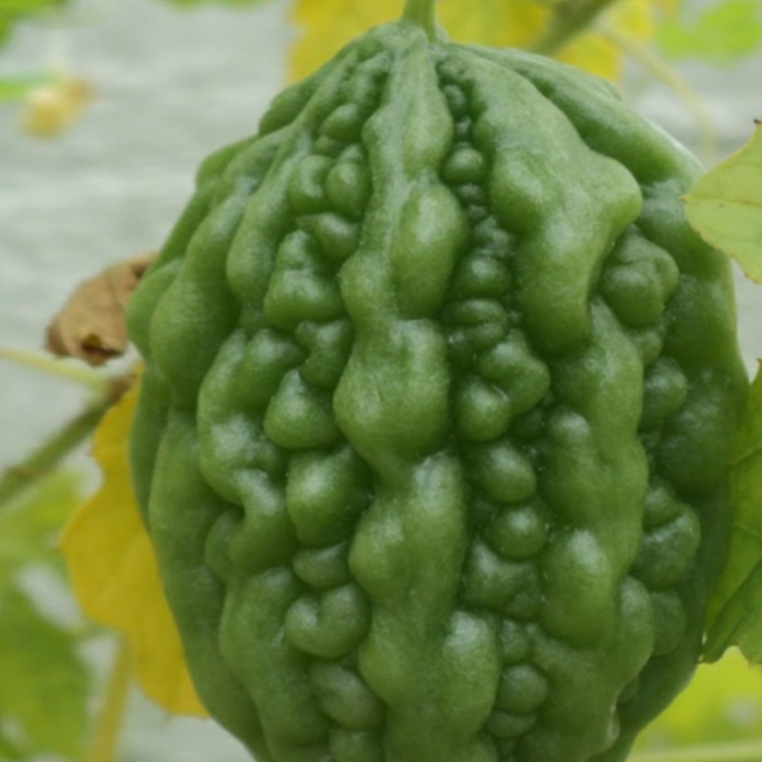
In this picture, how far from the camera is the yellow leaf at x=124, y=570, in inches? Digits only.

12.0

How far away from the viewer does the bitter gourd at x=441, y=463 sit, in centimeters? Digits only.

25.6

